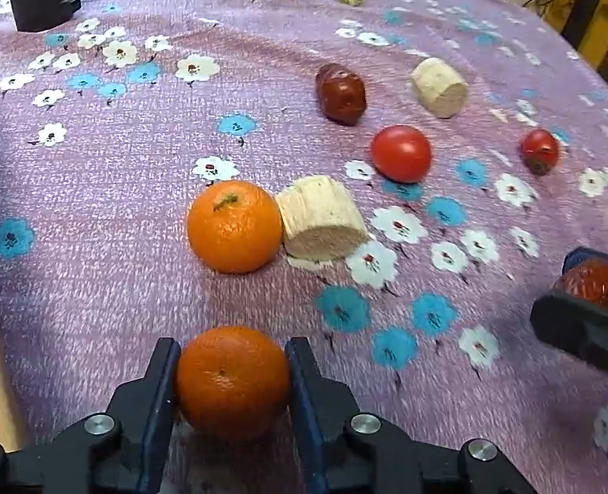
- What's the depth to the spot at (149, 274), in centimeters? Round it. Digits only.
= 15
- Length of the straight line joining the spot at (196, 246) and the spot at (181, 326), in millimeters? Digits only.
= 30
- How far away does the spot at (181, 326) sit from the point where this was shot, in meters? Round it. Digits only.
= 0.14
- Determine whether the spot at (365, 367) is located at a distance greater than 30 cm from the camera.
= No
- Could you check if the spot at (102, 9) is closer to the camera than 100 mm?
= No
